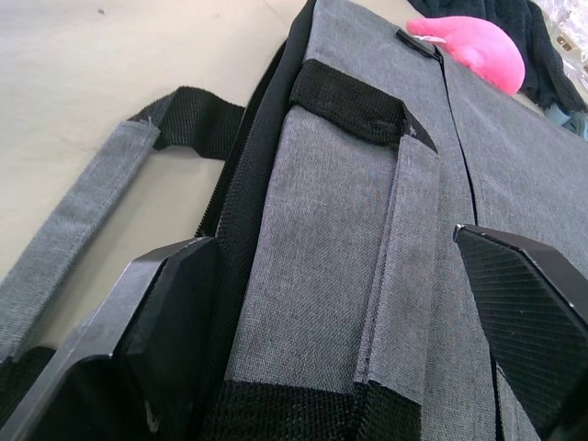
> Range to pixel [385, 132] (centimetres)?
14.5
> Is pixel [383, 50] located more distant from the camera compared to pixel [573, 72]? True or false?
false
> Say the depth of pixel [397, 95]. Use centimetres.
17.6
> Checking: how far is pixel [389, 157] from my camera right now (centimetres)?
13.9
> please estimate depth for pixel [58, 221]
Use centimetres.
11.9
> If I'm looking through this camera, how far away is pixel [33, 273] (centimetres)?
10.6
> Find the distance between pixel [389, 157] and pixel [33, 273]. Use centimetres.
12.6
